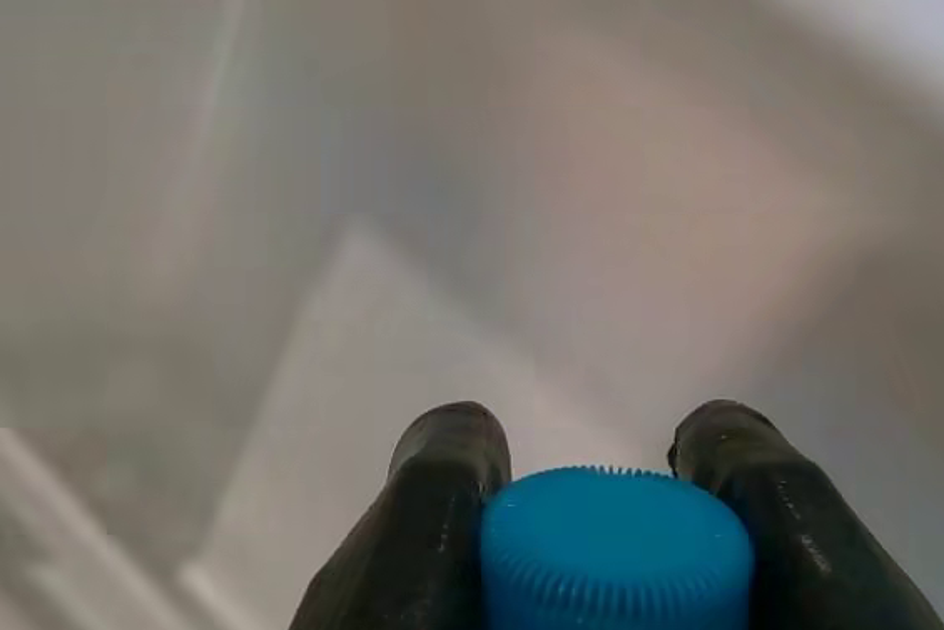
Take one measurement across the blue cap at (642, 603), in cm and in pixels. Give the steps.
Physical span: about 2.5 cm
Edges: (485, 603), (746, 603)
Span in the image = 746 - 485 = 261 px
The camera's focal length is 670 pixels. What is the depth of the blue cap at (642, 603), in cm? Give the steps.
Distance from the camera = focal length * physical span / span in the image = 670 * 2.5 / 261 = 6.4 cm
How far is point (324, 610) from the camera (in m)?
0.06
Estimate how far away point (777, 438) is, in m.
0.08
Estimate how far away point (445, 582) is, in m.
0.06
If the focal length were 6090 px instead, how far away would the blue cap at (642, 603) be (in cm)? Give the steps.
Distance from the camera = focal length * physical span / span in the image = 6090 * 2.5 / 261 = 58.3 cm
